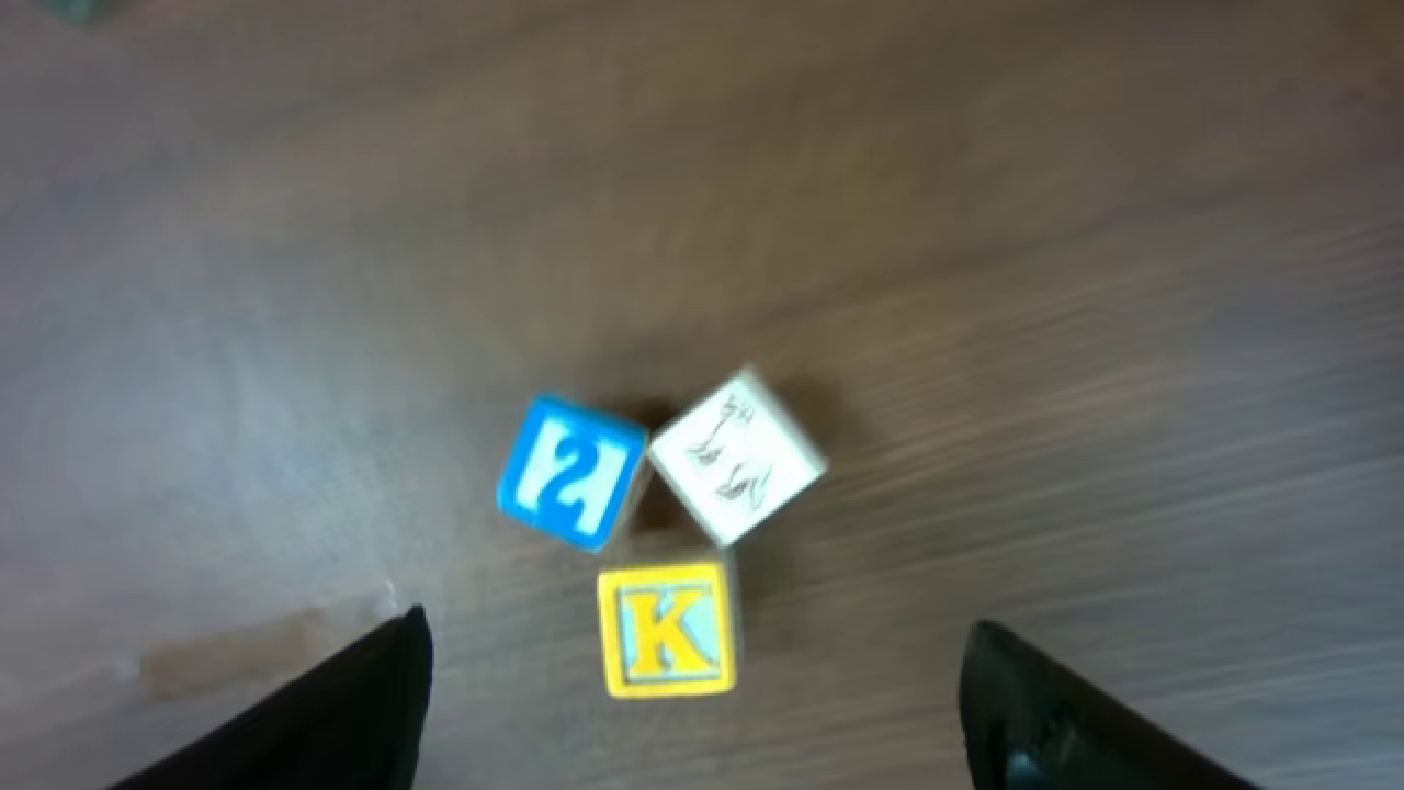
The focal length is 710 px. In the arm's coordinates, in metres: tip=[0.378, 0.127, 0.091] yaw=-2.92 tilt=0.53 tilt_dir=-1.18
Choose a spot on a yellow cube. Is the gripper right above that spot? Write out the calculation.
Yellow cube: at (665, 602)
Going straight down, the gripper lands at: (725, 576)
Gap right in the picture ≈ -0.014 m
Gap up in the picture ≈ -0.007 m
Picture right, in the arm's axes = (cos(yaw), sin(yaw)) = (cos(-2.92), sin(-2.92)) = (-0.976, -0.220)
Picture up, in the arm's axes = (-sin(yaw), cos(yaw)) = (0.220, -0.976)
Move = gap right × picture right + gap up × picture up = -0.014 × (-0.976, -0.220) + (-0.007) × (0.220, -0.976) = (0.012, 0.010) m
Target = tip + move = (0.378, 0.127) + (0.012, 0.010) = (0.390, 0.137) m
Length of the move = √(0.012² + 0.010²) = 0.016 m
Lined up (within 0.02 m)? 0.016 < 0.02, so yes
